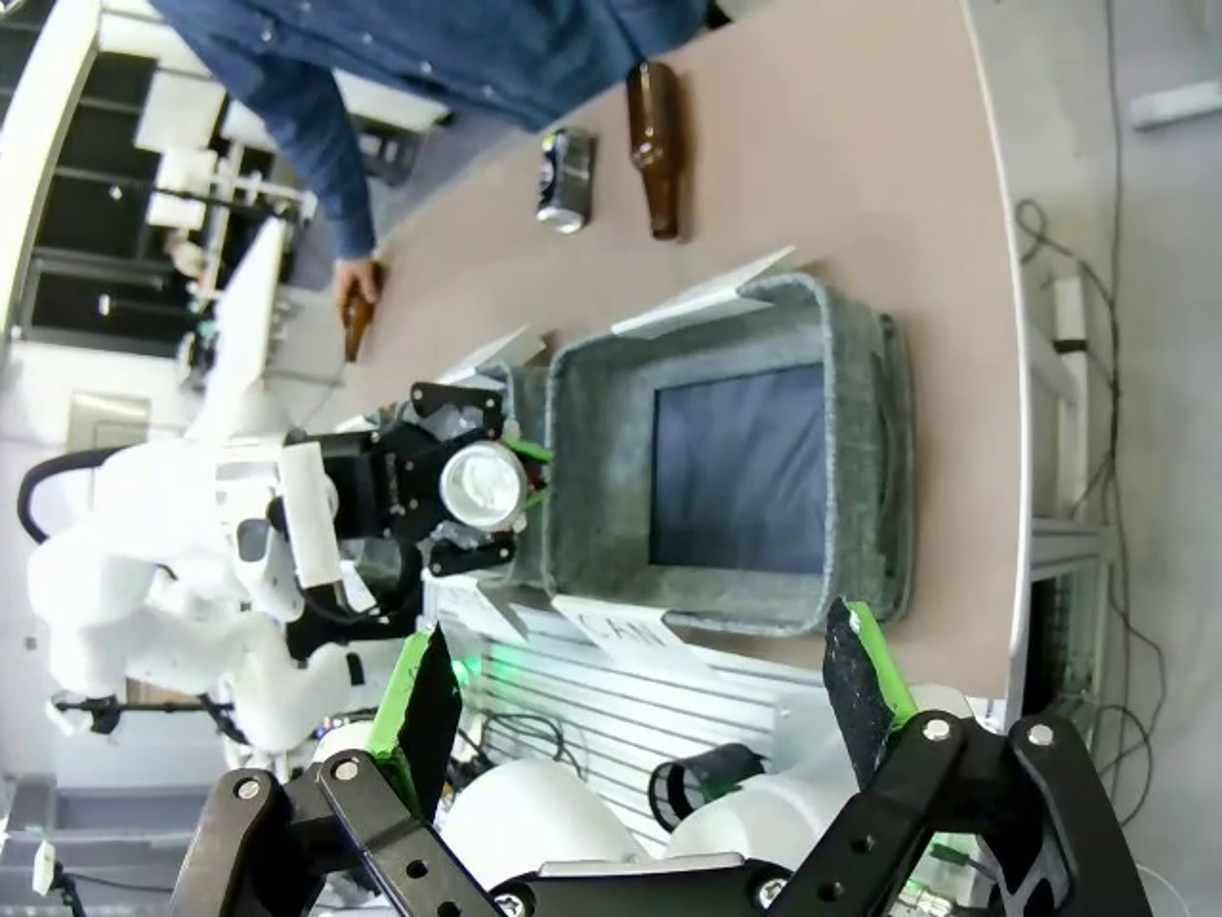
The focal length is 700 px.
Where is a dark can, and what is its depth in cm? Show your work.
Position in the image: (562, 180)
Edges: (541, 178), (593, 182)
Size in the image = √((593 − 541)² + (182 − 178)²) = 52 px
Physical size ≈ 5.8 cm
Depth = focal length × physical size ÷ size in the image = 700 × 5.8 ÷ 52 = 78.1 cm
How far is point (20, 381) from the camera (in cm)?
404.9
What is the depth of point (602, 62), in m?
0.777
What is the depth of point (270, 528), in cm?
39.4
